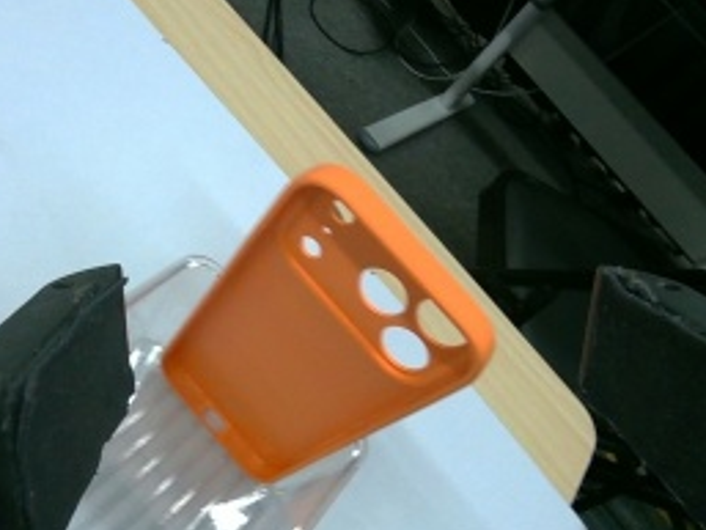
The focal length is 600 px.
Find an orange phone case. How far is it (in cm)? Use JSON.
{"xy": [311, 352], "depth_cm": 20.9}
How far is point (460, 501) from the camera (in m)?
0.321
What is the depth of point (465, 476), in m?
0.330
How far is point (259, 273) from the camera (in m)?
0.204
